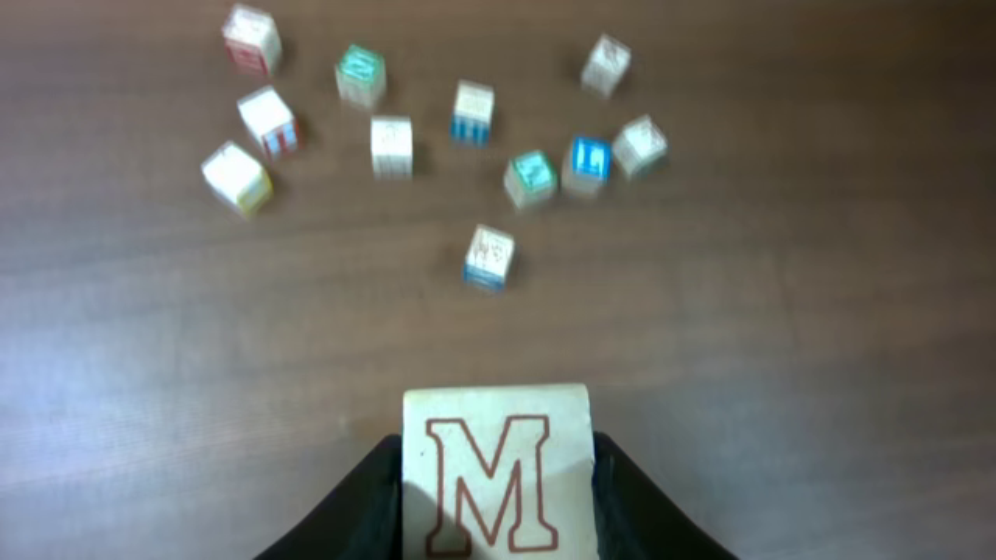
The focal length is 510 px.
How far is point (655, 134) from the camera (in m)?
0.43
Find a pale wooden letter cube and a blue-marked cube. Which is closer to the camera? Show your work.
Pale wooden letter cube: pixel (495, 444), depth ≈ 8.3 cm
Blue-marked cube: pixel (475, 95), depth ≈ 40.7 cm
Depths: 8.3 < 40.7
Closer to the camera: pale wooden letter cube
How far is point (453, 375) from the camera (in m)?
0.37
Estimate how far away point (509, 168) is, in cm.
40.1
